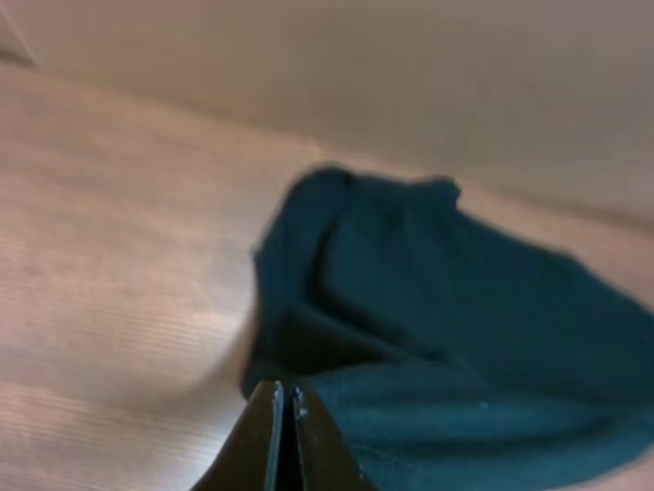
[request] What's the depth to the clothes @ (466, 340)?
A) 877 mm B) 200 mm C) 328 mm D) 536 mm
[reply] D
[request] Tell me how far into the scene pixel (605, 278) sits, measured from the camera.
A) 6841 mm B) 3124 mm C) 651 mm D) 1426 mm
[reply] C
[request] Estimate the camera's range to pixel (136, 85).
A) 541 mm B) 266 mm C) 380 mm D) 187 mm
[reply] A
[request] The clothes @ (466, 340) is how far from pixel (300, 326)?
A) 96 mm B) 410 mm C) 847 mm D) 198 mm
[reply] D
